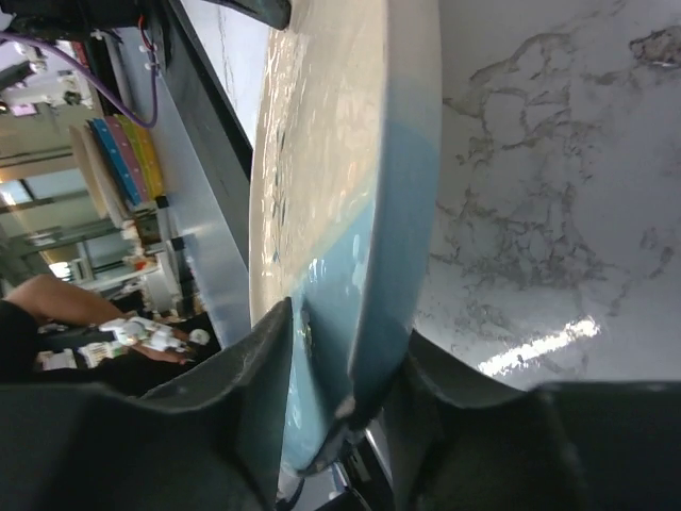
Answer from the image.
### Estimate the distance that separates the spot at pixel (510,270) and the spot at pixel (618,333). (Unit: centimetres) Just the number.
3.7

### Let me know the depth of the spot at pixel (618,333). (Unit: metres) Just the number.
0.114

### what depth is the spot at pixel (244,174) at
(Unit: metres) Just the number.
0.367

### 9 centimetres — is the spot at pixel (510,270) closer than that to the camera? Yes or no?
No

